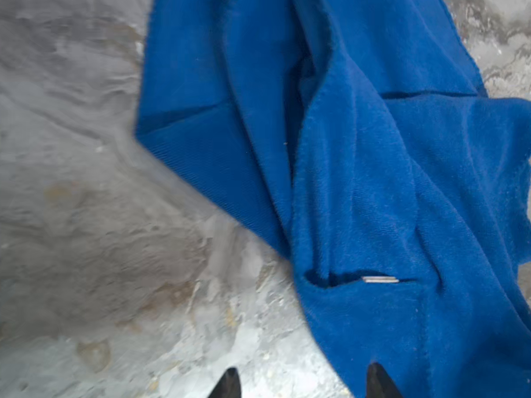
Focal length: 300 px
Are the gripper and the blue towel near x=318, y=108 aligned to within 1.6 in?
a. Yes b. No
b
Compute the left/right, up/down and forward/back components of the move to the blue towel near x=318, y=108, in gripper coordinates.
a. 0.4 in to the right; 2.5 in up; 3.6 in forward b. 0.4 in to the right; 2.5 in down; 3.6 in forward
a
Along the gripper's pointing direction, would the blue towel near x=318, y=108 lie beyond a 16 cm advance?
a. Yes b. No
b
